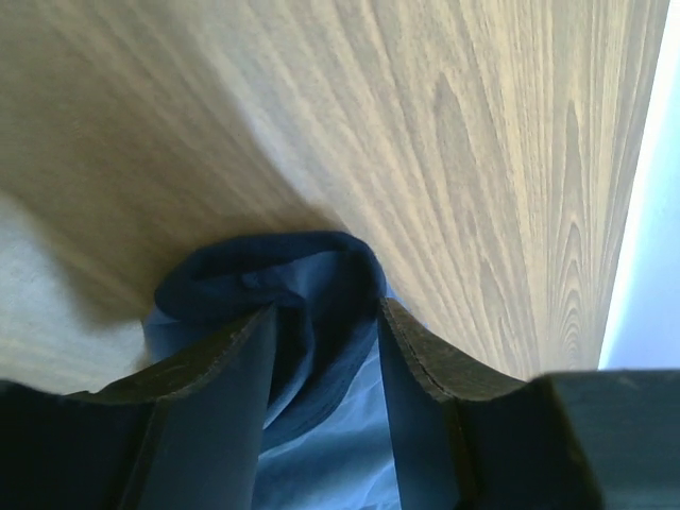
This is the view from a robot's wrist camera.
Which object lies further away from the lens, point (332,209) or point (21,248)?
point (332,209)

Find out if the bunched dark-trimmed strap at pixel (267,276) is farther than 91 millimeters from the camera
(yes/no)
yes

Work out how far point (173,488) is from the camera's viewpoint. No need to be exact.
about 65 millimeters

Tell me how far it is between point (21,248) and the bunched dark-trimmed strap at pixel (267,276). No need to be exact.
about 64 millimeters

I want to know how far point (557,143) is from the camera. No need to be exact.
about 207 millimeters

